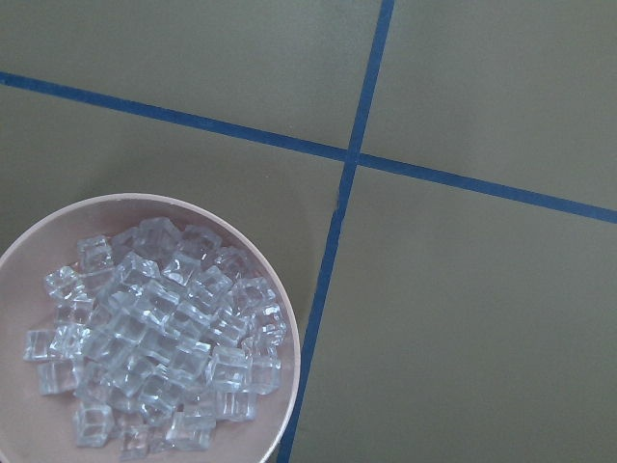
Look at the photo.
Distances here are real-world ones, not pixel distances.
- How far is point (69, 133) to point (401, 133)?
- ~0.270 metres.
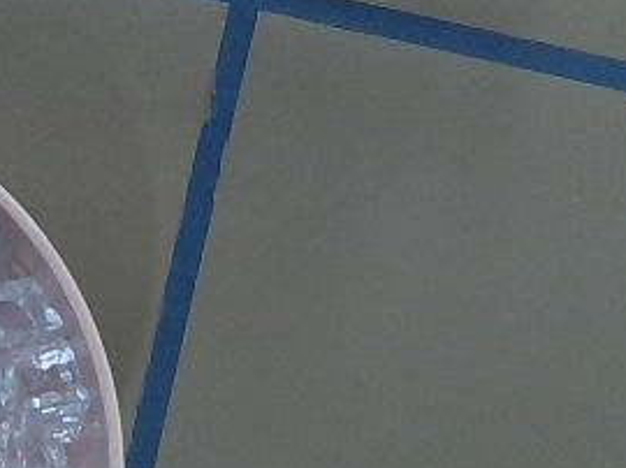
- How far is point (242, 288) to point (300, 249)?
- ~0.024 metres.
